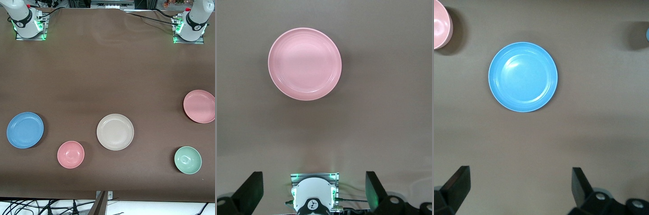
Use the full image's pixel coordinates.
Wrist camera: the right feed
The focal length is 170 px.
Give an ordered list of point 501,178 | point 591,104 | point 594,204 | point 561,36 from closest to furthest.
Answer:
point 594,204 → point 561,36 → point 591,104 → point 501,178

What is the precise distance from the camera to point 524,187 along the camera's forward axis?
585mm

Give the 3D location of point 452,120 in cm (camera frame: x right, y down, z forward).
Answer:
(-28.6, 4.2, 54.3)

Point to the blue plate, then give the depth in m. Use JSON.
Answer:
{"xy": [522, 76], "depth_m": 0.513}

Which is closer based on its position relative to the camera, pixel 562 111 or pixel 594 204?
pixel 594 204

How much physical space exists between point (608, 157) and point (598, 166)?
44mm

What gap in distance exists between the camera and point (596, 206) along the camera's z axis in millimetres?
97

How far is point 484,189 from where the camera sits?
58.7cm

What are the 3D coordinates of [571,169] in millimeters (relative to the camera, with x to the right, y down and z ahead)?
(98, 206, 572)

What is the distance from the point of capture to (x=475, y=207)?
60.0cm

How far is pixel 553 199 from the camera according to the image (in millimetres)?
593

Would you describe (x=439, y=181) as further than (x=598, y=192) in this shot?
Yes

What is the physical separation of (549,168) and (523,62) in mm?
348

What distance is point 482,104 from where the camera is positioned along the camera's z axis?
53.4 centimetres

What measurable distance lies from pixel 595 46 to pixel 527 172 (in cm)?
44.7

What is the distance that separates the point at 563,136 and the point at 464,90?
0.339 metres

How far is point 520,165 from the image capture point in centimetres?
57.0

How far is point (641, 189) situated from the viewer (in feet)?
1.918
